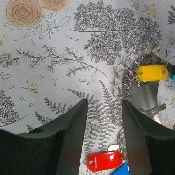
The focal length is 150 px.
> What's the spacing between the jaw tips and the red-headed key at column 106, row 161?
93 mm.
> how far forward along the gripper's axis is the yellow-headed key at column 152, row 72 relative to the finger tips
66 mm.
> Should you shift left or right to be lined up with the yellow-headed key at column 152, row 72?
Right.
